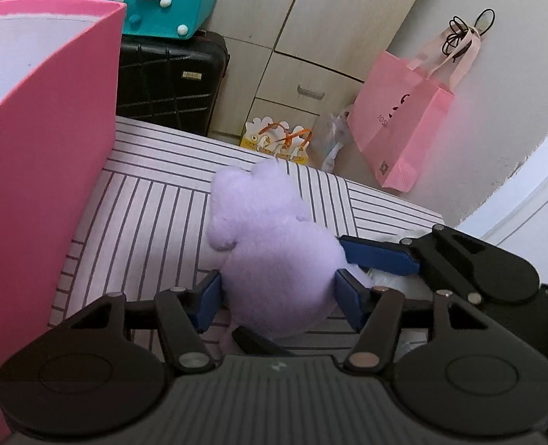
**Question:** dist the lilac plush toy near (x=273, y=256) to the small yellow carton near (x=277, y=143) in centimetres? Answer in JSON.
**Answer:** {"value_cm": 86.8}

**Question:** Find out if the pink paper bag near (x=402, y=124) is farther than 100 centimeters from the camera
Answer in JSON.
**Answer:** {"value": false}

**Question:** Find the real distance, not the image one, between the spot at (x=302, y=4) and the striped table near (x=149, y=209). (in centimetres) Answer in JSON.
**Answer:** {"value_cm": 80.0}

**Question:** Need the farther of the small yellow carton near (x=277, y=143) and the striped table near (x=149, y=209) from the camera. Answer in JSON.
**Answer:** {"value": "small yellow carton"}

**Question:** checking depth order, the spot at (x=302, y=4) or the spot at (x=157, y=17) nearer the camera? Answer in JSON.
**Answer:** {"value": "spot at (x=157, y=17)"}

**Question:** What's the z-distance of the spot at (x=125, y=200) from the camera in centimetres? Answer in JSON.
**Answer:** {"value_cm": 17.2}

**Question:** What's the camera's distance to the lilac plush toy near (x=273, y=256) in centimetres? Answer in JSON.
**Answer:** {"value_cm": 14.0}

